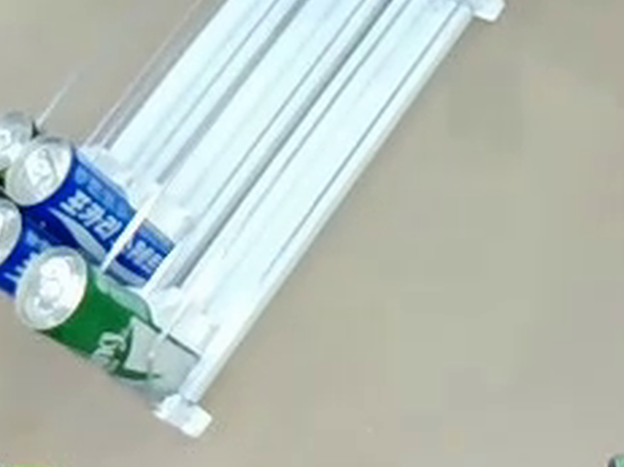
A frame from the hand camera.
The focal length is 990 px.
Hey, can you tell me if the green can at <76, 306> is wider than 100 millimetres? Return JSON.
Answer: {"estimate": false}
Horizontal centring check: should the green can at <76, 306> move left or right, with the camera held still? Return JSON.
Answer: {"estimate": "right"}
